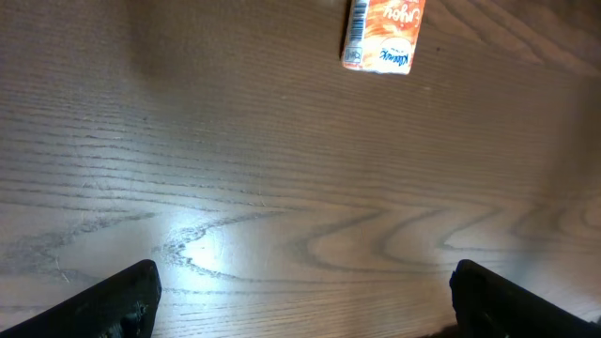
From the fingertips, the distance to the orange box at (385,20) comes to 20 cm.
